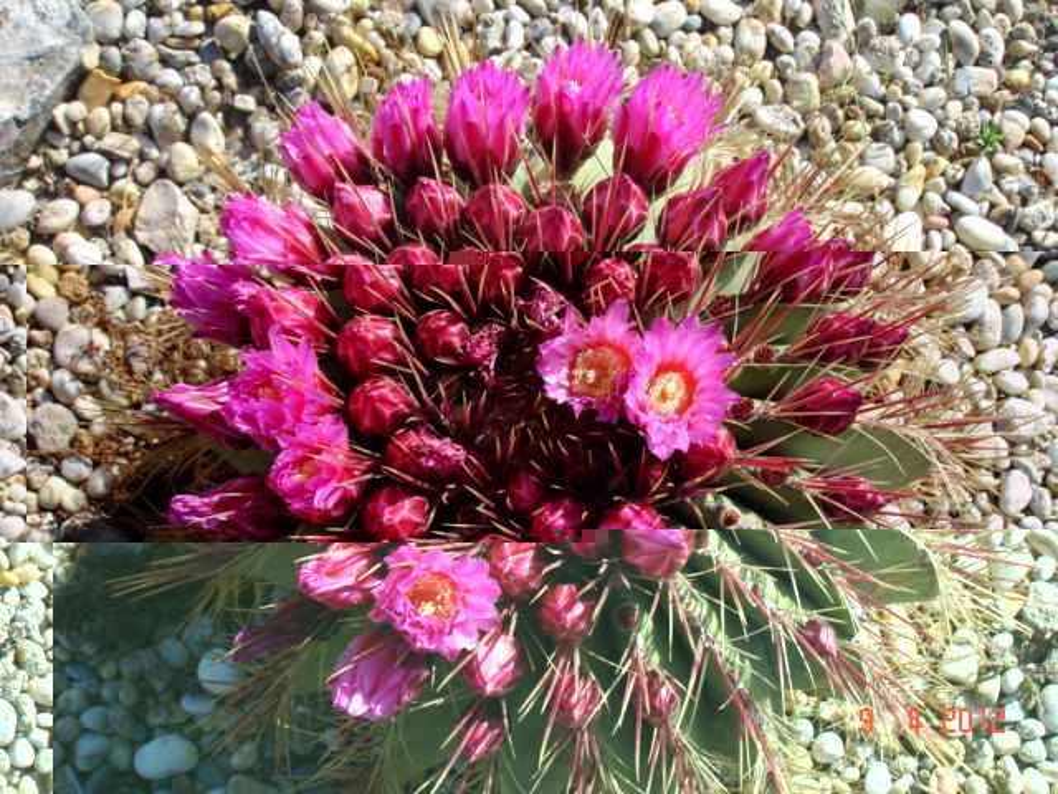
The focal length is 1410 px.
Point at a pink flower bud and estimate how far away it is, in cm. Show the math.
Location: (576, 101)
Opposite edges: (556, 171), (594, 47)
Size in pixels = sqrt((594 - 556)**2 + (171 - 47)**2) = 130 px
Real size ~ 5.6 cm
Distance = focal length * real size / size in pixels = 1410 * 5.6 / 130 = 60.7 cm
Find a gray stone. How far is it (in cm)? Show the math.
Location: (166, 219)
Opposite edges: (161, 179), (169, 250)
Size in pixels = sqrt((169 - 161)**2 + (250 - 179)**2) = 71 px
Real size ~ 4.2 cm
Distance = focal length * real size / size in pixels = 1410 * 4.2 / 71 = 83.4 cm
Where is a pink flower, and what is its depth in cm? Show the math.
Location: (678, 386)
Opposite edges: (667, 459), (691, 316)
Size in pixels = sqrt((691 - 667)**2 + (459 - 316)**2) = 145 px
Real size ~ 5.1 cm
Distance = focal length * real size / size in pixels = 1410 * 5.1 / 145 = 49.6 cm
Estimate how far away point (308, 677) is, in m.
0.50
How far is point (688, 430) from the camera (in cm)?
49.5
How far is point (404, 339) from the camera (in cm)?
53.8
